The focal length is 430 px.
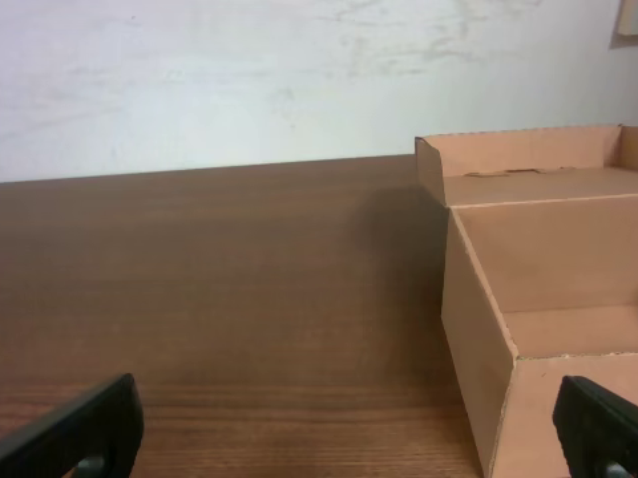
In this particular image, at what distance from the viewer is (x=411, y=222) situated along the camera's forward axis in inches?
17.77

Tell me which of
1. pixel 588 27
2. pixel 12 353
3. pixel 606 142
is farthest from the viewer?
pixel 588 27

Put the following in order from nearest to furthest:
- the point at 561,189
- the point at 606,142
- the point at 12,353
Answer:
the point at 561,189 → the point at 12,353 → the point at 606,142

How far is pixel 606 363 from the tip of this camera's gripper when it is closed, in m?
0.129

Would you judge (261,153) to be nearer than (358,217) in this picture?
No

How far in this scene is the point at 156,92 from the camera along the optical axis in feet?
1.933

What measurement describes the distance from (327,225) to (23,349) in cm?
28.9

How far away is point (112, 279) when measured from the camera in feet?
1.419

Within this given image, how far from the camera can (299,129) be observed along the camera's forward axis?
0.604m

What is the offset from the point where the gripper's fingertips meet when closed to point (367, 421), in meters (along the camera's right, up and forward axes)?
(0.024, -0.080, 0.175)

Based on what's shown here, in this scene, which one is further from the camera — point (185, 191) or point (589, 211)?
point (185, 191)

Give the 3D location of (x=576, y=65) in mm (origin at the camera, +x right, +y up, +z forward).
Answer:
(334, 226, 533)

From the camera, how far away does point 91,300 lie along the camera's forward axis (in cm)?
40.8

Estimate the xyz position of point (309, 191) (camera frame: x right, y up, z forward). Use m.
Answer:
(-0.012, 0.058, 0.538)

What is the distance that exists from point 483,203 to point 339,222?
0.205m

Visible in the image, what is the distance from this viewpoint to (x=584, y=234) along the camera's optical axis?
291 millimetres

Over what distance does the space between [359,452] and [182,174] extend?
1.580 feet

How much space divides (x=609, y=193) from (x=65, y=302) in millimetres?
460

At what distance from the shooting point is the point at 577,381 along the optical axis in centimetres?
8.4

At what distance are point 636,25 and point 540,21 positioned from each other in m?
0.117

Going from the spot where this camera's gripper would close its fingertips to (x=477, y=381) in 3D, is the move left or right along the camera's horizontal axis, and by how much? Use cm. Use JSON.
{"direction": "right", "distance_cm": 7.9}

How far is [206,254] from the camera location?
1.477 ft

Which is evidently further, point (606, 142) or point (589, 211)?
point (606, 142)

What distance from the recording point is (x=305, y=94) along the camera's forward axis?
22.76 inches

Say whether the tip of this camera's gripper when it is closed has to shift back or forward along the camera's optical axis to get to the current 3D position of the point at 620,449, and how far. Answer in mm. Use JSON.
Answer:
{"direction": "back", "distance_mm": 25}

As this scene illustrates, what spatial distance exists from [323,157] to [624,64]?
1.363 ft

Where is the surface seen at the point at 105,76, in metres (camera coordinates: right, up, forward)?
(-0.278, 0.213, 0.582)
